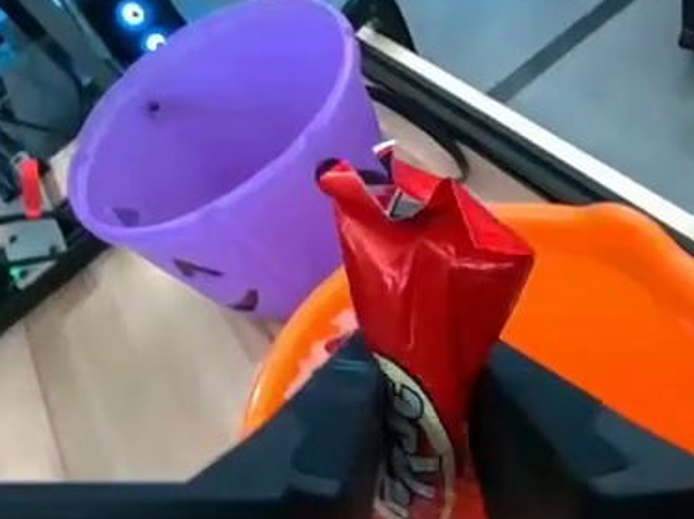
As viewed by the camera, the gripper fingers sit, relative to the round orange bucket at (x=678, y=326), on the left.
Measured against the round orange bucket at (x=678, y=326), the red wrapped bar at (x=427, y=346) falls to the left in the image.
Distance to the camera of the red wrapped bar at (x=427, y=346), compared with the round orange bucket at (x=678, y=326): closer.
